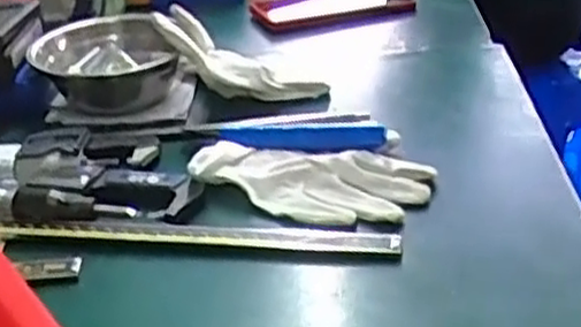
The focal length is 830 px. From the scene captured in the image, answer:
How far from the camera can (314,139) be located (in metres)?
0.564

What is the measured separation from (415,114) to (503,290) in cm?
19.5

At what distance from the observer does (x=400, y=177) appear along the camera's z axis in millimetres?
529

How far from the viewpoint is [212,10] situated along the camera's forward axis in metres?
0.809

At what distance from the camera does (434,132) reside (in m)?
0.587

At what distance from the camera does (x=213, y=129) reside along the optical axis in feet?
1.963

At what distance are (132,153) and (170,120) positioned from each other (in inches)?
2.56

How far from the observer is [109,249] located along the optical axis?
489 millimetres

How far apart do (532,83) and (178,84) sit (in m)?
0.796

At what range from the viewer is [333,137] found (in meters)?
0.561

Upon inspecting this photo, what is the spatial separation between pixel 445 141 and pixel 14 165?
0.291 m

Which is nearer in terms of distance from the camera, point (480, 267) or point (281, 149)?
point (480, 267)

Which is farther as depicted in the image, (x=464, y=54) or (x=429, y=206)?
(x=464, y=54)

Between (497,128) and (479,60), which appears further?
(479,60)

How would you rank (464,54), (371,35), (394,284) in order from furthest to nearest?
(371,35), (464,54), (394,284)

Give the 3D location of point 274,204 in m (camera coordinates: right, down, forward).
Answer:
(-0.010, 0.025, 0.517)

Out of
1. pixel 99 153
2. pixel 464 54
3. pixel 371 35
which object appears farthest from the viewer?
pixel 371 35

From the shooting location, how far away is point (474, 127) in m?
0.595

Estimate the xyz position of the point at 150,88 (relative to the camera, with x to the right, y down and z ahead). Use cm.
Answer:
(-10.9, -5.9, 65.3)

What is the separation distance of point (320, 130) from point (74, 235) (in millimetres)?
176

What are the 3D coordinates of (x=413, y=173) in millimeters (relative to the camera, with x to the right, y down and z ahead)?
(79, 6, 534)

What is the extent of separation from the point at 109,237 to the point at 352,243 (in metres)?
0.144

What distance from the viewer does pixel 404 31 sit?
77.9cm
